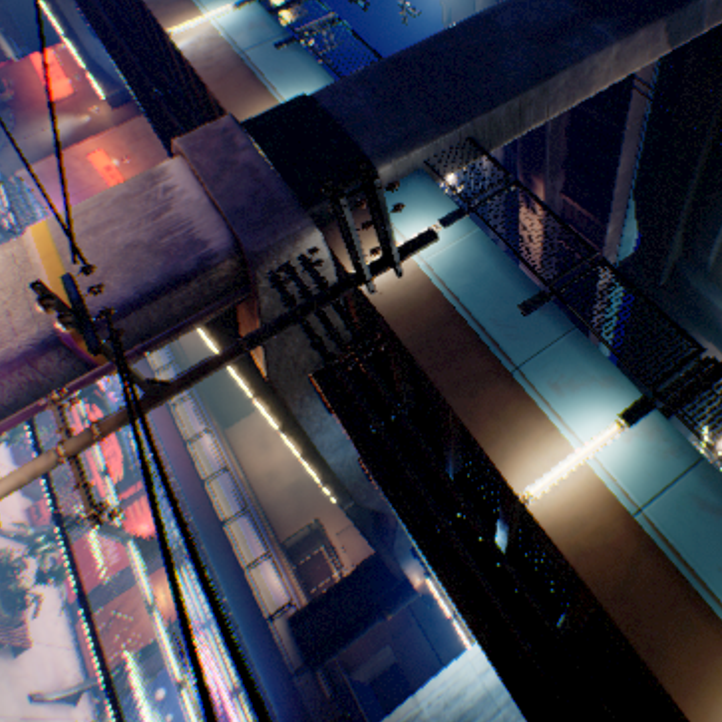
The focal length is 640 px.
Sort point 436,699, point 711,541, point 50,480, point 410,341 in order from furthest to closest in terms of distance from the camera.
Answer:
1. point 50,480
2. point 436,699
3. point 410,341
4. point 711,541

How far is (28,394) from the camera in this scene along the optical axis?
12227mm

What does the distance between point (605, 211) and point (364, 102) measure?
71.2ft

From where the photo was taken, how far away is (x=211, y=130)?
527 inches

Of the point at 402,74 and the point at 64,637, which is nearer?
the point at 402,74

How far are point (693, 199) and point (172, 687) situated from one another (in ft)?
94.9

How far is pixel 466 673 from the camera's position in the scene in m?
16.6

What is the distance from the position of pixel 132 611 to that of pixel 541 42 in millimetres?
29082

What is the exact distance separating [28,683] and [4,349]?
65.8ft

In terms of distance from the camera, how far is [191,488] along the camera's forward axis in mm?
33865

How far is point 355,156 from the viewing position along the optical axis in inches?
486

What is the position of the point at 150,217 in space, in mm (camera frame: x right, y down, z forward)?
(-3936, -2808, 12561)

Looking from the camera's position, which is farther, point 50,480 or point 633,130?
point 633,130

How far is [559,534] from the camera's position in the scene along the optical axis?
9034 mm

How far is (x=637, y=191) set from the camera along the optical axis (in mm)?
25713

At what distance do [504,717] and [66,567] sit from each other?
17.9m

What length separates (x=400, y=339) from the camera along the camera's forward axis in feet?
36.2

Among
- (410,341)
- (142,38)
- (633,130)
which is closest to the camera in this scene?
(410,341)

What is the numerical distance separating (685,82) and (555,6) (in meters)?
8.25

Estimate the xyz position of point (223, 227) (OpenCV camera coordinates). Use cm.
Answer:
(-249, -254, 1207)

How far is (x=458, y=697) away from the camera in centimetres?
1639

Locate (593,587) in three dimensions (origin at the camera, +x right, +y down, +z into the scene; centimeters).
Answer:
(314, 298, 864)
